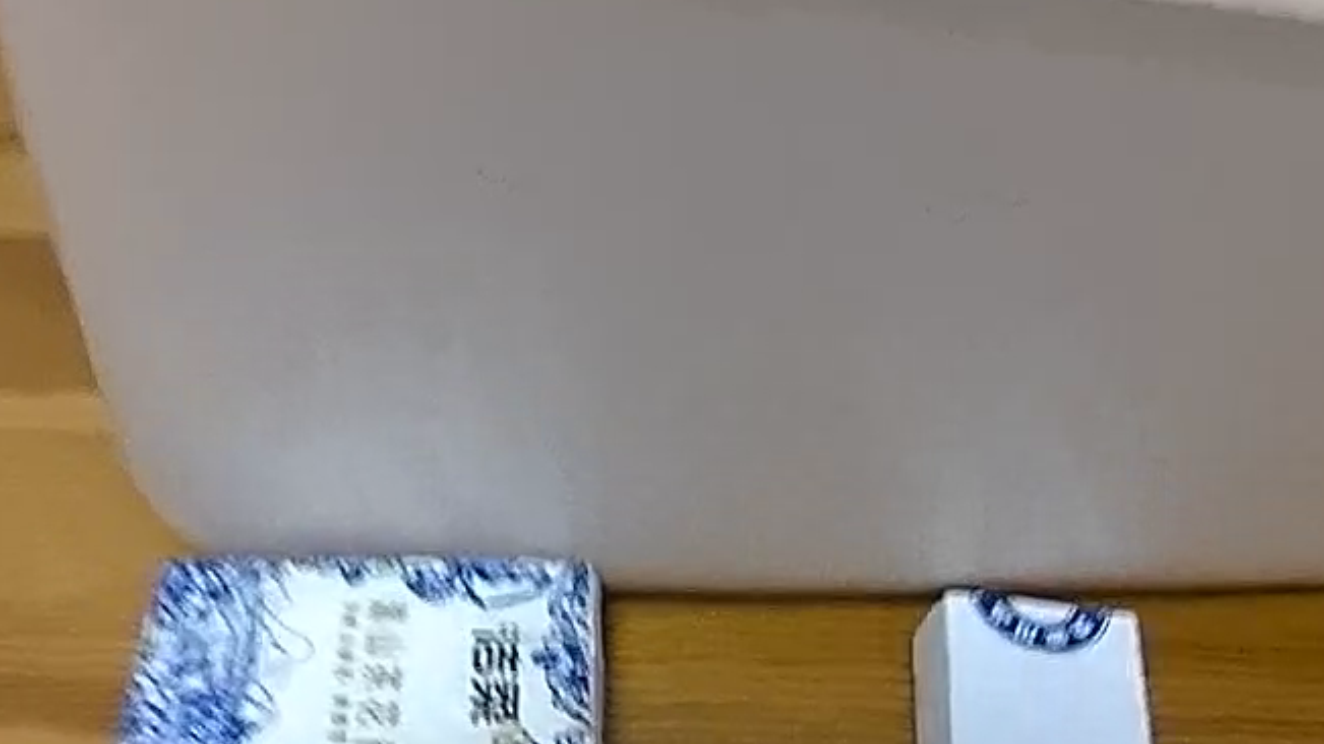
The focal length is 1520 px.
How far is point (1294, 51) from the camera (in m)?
0.148
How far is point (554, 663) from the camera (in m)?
0.202
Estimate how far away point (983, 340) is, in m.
0.185
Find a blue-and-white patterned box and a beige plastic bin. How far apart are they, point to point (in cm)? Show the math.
Blue-and-white patterned box: at (336, 732), depth ≈ 19.1 cm
Beige plastic bin: at (708, 72), depth ≈ 14.9 cm
Difference across the image ≈ 8.6 cm
Depth difference = 19.1 − 14.9 = 4.2 cm
Total distance = √(difference across the image² + depth difference²) = √(8.6² + 4.2²) = 9.6 cm
